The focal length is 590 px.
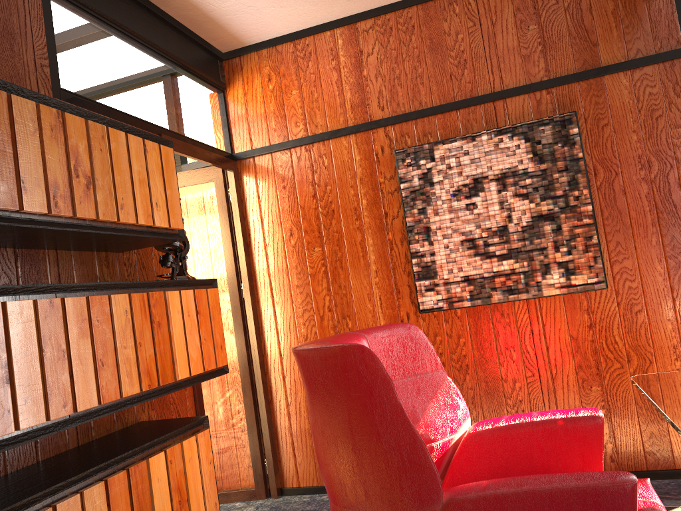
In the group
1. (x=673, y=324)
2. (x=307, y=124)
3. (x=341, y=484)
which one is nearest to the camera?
(x=341, y=484)

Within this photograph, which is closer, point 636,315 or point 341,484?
point 341,484

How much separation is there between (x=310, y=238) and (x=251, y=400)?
3.20 ft

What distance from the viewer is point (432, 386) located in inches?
66.5

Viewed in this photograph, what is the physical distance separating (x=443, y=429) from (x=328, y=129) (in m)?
2.07

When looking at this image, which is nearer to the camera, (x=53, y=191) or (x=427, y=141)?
(x=53, y=191)

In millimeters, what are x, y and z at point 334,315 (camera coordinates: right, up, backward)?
(-31, -329, -3262)

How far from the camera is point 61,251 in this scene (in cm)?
205

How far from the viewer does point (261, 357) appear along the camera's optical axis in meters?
3.36

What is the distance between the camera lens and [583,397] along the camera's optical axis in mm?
2866

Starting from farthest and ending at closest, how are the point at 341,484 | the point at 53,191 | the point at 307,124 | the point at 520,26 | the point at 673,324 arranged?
the point at 307,124 → the point at 520,26 → the point at 673,324 → the point at 53,191 → the point at 341,484

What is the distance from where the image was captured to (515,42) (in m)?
3.00

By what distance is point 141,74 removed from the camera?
272 cm

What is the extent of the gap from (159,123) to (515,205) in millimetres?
1768

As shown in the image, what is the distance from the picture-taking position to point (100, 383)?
5.50 ft

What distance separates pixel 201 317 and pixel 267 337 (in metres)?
1.17

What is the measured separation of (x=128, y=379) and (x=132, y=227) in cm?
51

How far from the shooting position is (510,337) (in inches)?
117

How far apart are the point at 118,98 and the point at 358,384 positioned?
1.88 metres

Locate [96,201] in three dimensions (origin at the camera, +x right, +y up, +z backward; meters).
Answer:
(-0.74, 0.16, -1.79)

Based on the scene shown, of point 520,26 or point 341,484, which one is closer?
point 341,484

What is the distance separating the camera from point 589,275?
282 cm

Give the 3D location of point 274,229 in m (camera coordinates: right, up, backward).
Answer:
(-0.38, 0.15, -3.38)
